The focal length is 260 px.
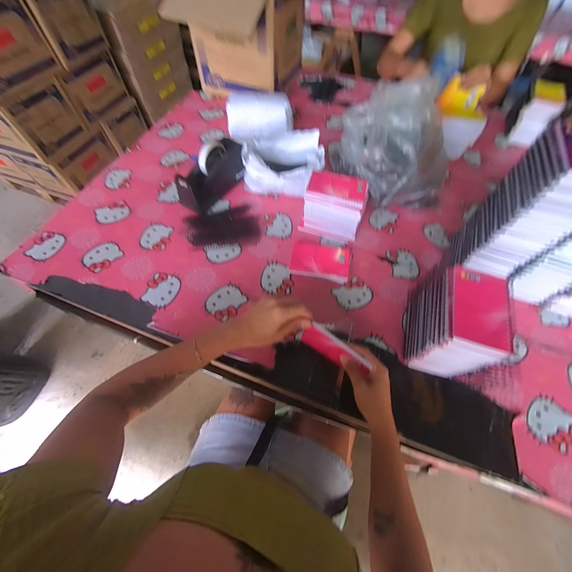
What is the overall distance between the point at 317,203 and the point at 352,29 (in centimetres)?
188.9

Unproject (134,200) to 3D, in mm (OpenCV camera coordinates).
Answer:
(-416, -234, 711)

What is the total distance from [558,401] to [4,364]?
179.9 centimetres

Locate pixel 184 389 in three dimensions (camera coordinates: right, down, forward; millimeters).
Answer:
(-517, 526, 1318)

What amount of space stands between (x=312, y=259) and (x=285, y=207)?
20.2 centimetres

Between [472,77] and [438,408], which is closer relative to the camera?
[438,408]

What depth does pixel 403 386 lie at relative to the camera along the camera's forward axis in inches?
19.26

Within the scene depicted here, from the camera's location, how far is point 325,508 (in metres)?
0.513

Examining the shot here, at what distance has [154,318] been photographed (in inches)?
21.00

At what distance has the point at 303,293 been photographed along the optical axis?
581mm

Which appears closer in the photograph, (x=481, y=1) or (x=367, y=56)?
(x=481, y=1)

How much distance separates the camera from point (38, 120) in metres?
1.428

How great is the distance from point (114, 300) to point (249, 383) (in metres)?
0.341

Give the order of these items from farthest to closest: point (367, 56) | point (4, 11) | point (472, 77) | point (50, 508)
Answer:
point (367, 56) → point (4, 11) → point (472, 77) → point (50, 508)

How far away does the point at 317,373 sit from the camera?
0.492 metres

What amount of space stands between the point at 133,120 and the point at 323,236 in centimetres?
212.6

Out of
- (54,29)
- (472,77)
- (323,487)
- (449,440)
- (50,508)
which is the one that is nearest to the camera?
(50,508)

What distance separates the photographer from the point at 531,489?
16.51 inches

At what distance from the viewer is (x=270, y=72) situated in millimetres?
864

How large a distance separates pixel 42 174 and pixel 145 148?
5.231 feet

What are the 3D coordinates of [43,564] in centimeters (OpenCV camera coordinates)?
(-15.2, 17.4, 16.1)

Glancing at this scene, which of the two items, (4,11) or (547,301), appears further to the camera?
(4,11)

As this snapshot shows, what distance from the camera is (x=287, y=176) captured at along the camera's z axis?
25.39 inches
